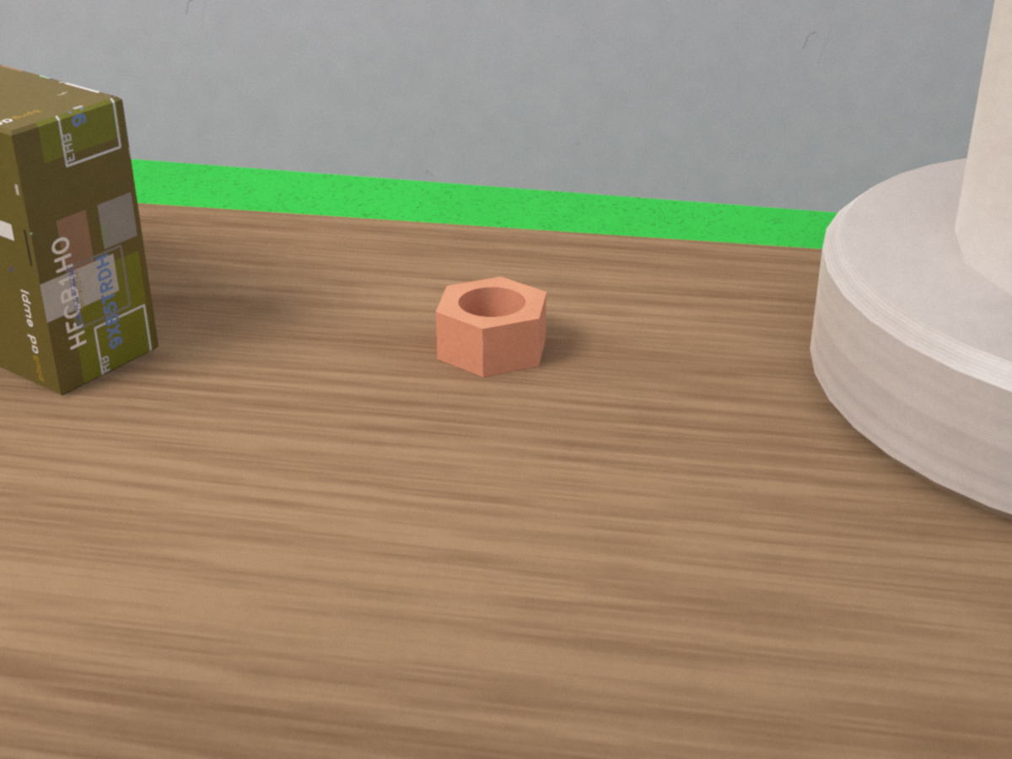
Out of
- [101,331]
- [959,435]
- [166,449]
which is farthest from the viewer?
[101,331]

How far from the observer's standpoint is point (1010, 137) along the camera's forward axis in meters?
0.284

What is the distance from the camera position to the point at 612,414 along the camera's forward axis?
31.6cm

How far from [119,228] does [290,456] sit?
0.073m

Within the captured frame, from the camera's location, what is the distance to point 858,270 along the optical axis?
303 mm

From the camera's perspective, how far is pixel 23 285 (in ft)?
1.027

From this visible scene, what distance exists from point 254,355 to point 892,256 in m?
0.157

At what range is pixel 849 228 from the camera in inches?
12.71

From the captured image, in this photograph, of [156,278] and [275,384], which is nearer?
[275,384]

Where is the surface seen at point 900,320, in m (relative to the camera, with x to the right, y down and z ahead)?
(0.083, -0.012, 0.285)

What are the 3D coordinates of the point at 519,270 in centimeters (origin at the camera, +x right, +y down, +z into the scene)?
(0.4, -3.1, 38.6)

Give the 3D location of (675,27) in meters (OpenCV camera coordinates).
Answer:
(0.089, -0.185, 0.710)

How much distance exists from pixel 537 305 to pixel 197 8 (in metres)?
0.499

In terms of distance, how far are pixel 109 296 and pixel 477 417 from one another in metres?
0.095

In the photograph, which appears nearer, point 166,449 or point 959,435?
point 959,435

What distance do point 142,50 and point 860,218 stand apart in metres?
0.560

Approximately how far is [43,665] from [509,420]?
0.388ft

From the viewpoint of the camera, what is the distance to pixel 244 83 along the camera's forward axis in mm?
776

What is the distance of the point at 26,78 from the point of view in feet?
1.064

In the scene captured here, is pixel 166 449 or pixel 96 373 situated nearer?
pixel 166 449

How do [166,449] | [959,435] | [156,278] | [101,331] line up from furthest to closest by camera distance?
[156,278]
[101,331]
[166,449]
[959,435]

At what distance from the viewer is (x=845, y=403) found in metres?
0.306

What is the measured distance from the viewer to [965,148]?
0.710 m
